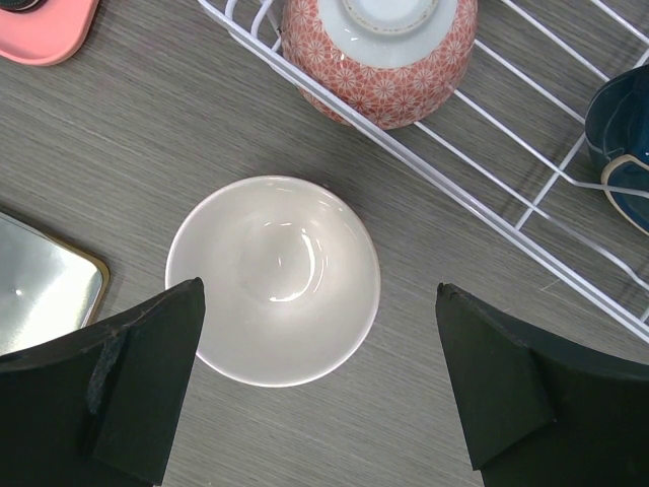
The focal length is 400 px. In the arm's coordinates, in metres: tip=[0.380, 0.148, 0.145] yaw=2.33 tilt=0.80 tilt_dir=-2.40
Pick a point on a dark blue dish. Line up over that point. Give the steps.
Dark blue dish: pixel (619, 112)
Going straight down, the gripper lands at: (318, 256)
Error right in the image ≈ 0.146 m
Error up in the image ≈ 0.080 m
Image right, in the arm's axes = (cos(yaw), sin(yaw)) = (cos(2.33), sin(2.33)) = (-0.688, 0.725)
Image up, in the arm's axes = (-sin(yaw), cos(yaw)) = (-0.725, -0.688)
Move = error right · image right + error up · image up = 0.146 · (-0.688, 0.725) + 0.080 · (-0.725, -0.688) = (-0.158, 0.051) m
Goal = tip + move = (0.380, 0.148) + (-0.158, 0.051) = (0.222, 0.199) m
Length of the move = √((-0.158)² + 0.051²) = 0.166 m
Lined up to begin with (within 0.02 m)? 0.166 ≥ 0.02, so no
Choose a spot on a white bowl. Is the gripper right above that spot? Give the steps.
White bowl: pixel (282, 256)
Going straight down, the gripper lands at: (318, 256)
Error right in the image ≈ -0.023 m
Error up in the image ≈ 0.000 m
Image right, in the arm's axes = (cos(yaw), sin(yaw)) = (cos(2.33), sin(2.33)) = (-0.688, 0.725)
Image up, in the arm's axes = (-sin(yaw), cos(yaw)) = (-0.725, -0.688)
Move = error right · image right + error up · image up = -0.023 · (-0.688, 0.725) + 0.000 · (-0.725, -0.688) = (0.016, -0.017) m
Goal = tip + move = (0.380, 0.148) + (0.016, -0.017) = (0.396, 0.131) m
Length of the move = √(0.016² + (-0.017)²) = 0.023 m
Lined up (within 0.02 m)? 0.023 ≥ 0.02, so no
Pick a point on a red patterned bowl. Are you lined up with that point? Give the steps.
Red patterned bowl: pixel (392, 56)
Going straight down, the gripper lands at: (318, 256)
Error right in the image ≈ 0.037 m
Error up in the image ≈ 0.107 m
Image right, in the arm's axes = (cos(yaw), sin(yaw)) = (cos(2.33), sin(2.33)) = (-0.688, 0.725)
Image up, in the arm's axes = (-sin(yaw), cos(yaw)) = (-0.725, -0.688)
Move = error right · image right + error up · image up = 0.037 · (-0.688, 0.725) + 0.107 · (-0.725, -0.688) = (-0.103, -0.047) m
Goal = tip + move = (0.380, 0.148) + (-0.103, -0.047) = (0.277, 0.101) m
Length of the move = √((-0.103)² + (-0.047)²) = 0.113 m
Lined up (within 0.02 m)? 0.113 ≥ 0.02, so no
